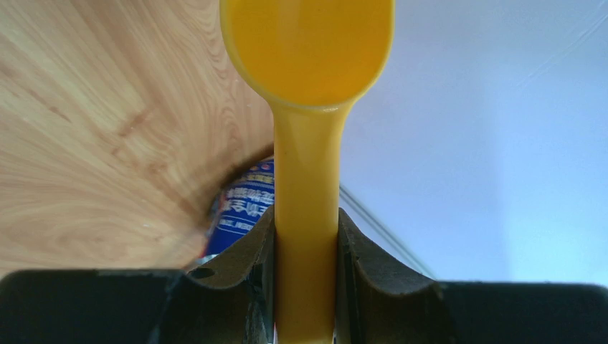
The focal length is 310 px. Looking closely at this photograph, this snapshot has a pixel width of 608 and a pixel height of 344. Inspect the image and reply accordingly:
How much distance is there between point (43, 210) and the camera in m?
0.259

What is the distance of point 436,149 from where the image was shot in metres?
0.651

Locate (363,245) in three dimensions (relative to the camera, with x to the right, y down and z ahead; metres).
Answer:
(0.017, 0.022, 0.098)

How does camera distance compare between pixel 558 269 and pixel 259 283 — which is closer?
pixel 259 283

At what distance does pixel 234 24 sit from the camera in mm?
90

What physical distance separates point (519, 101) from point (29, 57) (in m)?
0.545

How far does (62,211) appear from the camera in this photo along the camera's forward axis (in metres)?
0.278

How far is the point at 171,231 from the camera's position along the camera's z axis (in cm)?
51.5

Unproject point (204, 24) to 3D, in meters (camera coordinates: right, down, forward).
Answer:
(-0.084, -0.121, 0.246)

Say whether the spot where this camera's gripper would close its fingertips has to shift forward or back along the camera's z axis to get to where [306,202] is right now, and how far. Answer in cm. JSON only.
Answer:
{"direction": "back", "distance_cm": 4.3}

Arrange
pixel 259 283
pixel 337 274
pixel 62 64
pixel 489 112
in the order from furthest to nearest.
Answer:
pixel 489 112 > pixel 62 64 > pixel 337 274 > pixel 259 283

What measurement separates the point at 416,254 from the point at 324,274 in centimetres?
106.5

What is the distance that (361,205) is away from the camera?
3.716 feet

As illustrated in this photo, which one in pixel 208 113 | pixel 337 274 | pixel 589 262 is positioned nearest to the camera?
pixel 337 274

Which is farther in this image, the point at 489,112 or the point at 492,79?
the point at 489,112

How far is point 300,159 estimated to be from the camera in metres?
0.104

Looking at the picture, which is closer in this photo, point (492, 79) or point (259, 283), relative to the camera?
point (259, 283)

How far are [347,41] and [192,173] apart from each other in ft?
1.217

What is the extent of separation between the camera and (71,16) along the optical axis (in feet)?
0.559

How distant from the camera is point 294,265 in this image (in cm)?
11.0

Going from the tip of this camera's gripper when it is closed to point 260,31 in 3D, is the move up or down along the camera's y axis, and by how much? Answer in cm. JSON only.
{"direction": "up", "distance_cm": 6.0}

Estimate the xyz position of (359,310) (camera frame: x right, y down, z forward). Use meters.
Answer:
(0.011, 0.030, 0.068)

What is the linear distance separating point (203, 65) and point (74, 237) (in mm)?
226

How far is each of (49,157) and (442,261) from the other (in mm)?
1008

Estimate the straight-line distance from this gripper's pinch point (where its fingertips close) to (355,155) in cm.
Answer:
78.1

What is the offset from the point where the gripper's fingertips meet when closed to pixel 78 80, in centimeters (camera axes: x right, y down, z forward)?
(-14.9, -7.9, 5.1)

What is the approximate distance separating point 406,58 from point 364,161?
392 mm
